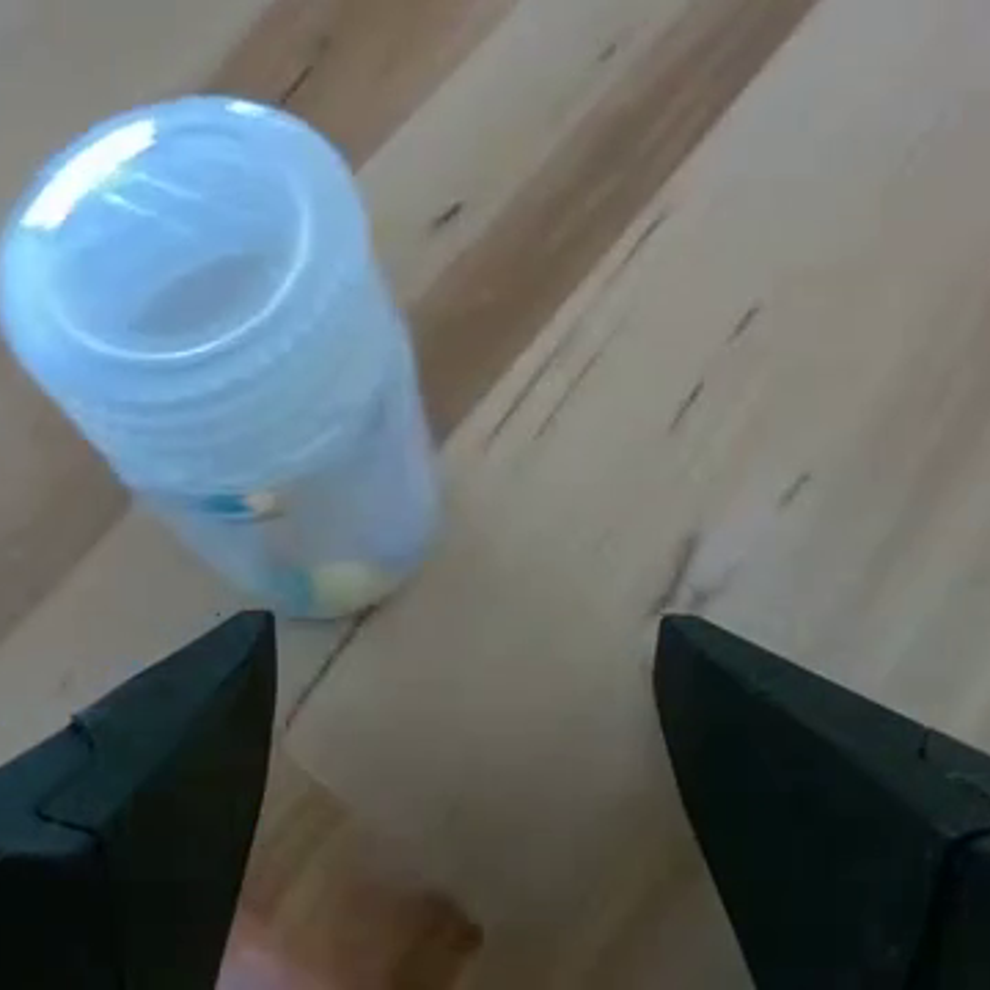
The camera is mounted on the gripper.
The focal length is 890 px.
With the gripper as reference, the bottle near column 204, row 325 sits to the left.
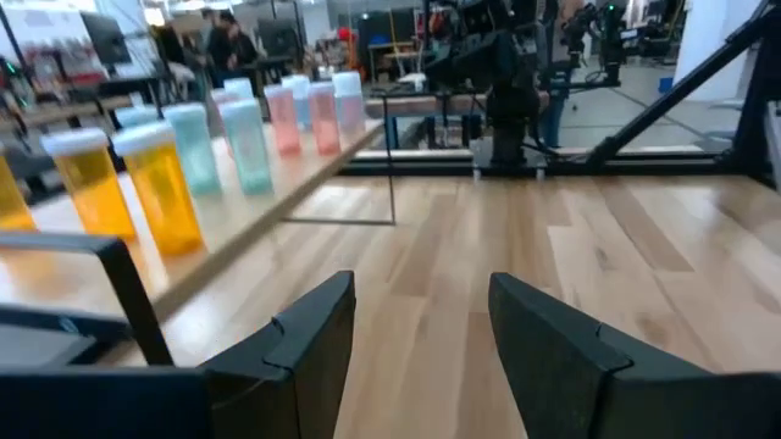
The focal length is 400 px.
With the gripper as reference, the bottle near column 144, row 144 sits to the left.
